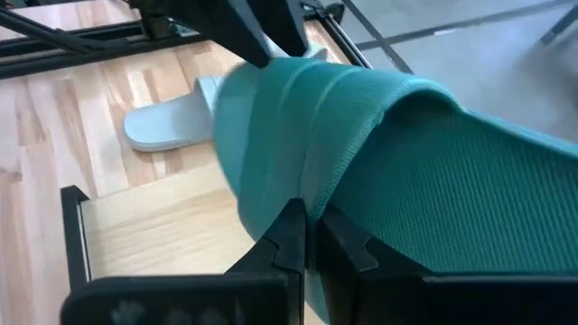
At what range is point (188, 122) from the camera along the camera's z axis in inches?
19.15

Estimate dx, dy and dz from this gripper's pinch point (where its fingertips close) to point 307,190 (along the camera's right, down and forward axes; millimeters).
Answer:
(-3, -7, 2)

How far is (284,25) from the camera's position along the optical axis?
0.575 feet

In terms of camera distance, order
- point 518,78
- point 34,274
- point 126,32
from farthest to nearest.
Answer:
1. point 518,78
2. point 126,32
3. point 34,274

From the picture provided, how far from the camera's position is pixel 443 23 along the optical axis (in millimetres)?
2348

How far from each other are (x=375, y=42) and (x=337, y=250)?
227.6cm

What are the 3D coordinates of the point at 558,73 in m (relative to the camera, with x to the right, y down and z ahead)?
(2.079, -0.662, 2.228)

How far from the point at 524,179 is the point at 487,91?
2353 mm

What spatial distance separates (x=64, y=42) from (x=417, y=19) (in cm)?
248.0

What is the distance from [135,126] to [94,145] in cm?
7.7

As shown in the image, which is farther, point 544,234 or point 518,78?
point 518,78

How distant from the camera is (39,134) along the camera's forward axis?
46.6cm

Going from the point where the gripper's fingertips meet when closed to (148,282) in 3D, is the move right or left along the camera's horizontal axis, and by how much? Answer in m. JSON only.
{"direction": "left", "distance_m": 0.027}

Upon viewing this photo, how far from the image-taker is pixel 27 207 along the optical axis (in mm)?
410

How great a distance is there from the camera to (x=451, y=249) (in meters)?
0.12

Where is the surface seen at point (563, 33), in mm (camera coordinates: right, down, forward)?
(2363, -1080, 2496)

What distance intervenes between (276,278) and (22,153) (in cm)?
57.7

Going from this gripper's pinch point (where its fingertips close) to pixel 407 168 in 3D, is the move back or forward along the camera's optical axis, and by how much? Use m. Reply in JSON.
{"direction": "forward", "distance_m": 0.029}

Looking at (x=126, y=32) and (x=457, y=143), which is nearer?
(x=457, y=143)

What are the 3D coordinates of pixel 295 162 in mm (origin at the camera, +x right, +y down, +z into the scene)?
(4, 1, 128)

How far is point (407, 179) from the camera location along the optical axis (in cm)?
13.7

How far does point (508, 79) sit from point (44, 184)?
8.701 ft

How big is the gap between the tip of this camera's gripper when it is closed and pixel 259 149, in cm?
6.1

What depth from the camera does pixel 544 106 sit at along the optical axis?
6.625ft

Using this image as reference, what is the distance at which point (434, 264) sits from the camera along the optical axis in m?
0.12

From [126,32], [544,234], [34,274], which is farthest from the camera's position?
[126,32]

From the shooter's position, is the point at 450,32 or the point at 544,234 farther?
the point at 450,32
